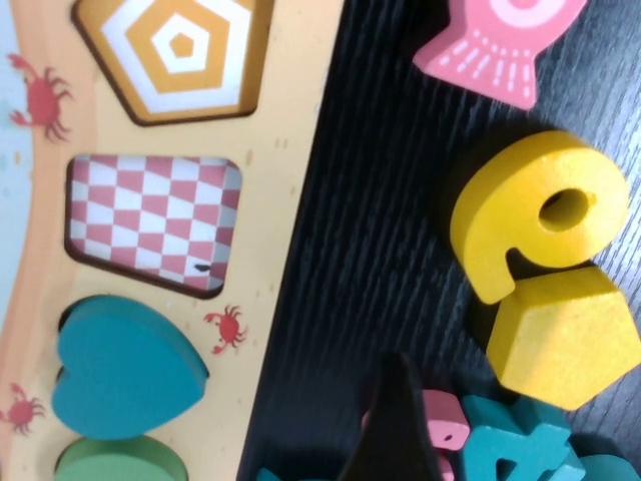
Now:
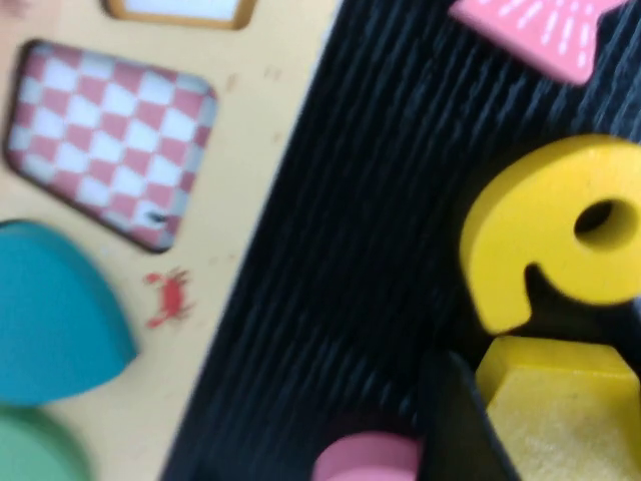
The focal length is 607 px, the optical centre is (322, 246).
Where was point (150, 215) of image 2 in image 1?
[198, 267]
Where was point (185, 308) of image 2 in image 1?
[241, 333]
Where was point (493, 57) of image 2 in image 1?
[452, 90]
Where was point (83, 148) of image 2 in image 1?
[133, 227]
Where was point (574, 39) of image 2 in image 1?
[518, 78]
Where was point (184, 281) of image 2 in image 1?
[237, 313]
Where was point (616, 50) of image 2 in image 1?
[551, 63]
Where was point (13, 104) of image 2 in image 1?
[67, 204]
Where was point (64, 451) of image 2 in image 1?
[168, 462]
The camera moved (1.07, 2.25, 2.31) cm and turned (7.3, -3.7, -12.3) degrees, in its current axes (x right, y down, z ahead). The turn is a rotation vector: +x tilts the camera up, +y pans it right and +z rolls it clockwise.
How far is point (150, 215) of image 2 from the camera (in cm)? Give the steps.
Same point in image 1: (198, 267)
Lens distortion: small
With the camera's turn undone = (198, 267) rotated by (-7.3, 3.7, 12.3) degrees = (227, 321)
Parallax in y = 321 - 215 = 106 px
Pixels from centre = 321 - 246 = 75 px
Depth = (focal length * move down - pixels from centre * move ahead) / parallax = (607 * 2.25 - 75 * 2.31) / 106 = (1365.75 - 173.25) / 106 = 1192.5 / 106 = 11.2 cm
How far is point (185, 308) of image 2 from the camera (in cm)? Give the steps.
Same point in image 1: (241, 333)
Lens distortion: small
With the camera's turn undone = (241, 333) rotated by (-7.3, 3.7, 12.3) degrees = (254, 397)
Parallax in y = 397 - 308 = 89 px
Pixels from centre = 397 - 246 = 151 px
Depth = (focal length * move down - pixels from centre * move ahead) / parallax = (607 * 2.25 - 151 * 2.31) / 89 = (1365.75 - 348.81) / 89 = 1016.94 / 89 = 11.4 cm
